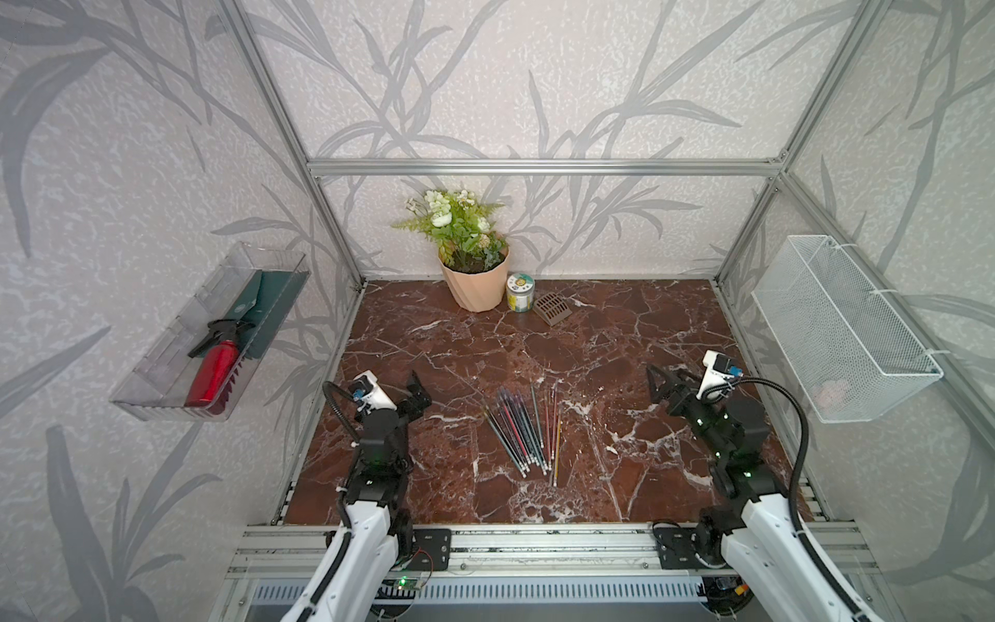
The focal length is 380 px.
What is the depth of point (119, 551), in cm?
54.2
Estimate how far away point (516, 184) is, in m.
1.02
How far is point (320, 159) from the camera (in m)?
0.95
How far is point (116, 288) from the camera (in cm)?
53.6
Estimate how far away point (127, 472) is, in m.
0.55
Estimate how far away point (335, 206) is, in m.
1.06
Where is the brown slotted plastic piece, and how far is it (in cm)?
(550, 308), 112.9 cm
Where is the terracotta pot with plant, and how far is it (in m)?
(473, 257), 1.062 m
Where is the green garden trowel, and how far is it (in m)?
(266, 300), 0.751 m
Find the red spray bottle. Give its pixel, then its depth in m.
(210, 390), 0.571 m
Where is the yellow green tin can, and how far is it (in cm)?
(520, 286), 109.6 cm
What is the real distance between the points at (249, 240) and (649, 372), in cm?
86.6
